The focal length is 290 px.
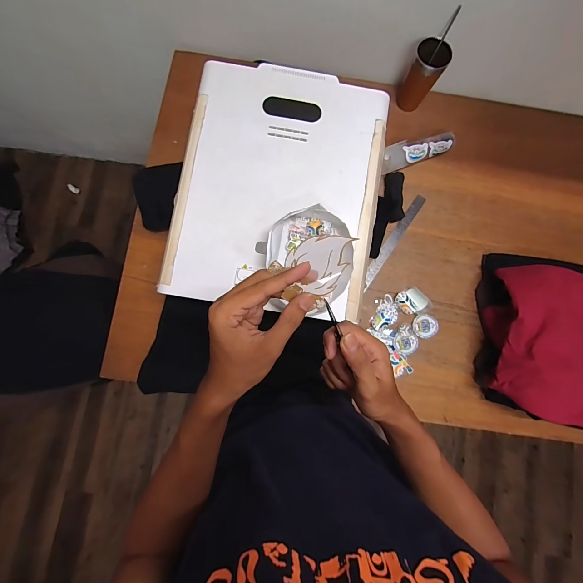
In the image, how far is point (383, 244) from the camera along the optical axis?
757mm

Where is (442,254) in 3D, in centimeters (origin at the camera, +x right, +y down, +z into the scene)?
(40.0, -9.6, 76.2)

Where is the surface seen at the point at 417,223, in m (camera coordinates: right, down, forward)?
(0.335, -0.180, 0.766)

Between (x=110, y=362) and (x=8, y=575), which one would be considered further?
(x=8, y=575)

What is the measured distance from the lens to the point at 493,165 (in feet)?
2.540

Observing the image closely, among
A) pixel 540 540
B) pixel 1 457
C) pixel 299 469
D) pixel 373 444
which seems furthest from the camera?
pixel 540 540

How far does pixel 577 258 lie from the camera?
0.777m

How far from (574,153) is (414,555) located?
1063 mm

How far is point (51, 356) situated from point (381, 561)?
147.1 cm

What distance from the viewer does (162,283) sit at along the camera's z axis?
56.2 cm

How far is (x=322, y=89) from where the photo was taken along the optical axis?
610 mm

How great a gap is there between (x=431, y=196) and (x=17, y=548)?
226.9 centimetres

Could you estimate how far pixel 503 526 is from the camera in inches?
56.63

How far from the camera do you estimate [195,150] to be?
59.0 cm

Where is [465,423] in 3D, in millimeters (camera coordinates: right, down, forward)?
(437, 333, 727)

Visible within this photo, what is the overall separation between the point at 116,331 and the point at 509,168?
3.603ft

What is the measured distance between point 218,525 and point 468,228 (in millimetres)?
838

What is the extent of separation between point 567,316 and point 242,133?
31.98 inches

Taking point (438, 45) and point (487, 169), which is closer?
point (438, 45)

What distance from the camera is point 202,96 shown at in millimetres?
607

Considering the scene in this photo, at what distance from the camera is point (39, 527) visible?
1.347m

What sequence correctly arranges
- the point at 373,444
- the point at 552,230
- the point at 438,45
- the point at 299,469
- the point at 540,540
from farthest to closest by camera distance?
the point at 540,540 > the point at 552,230 > the point at 438,45 > the point at 373,444 > the point at 299,469
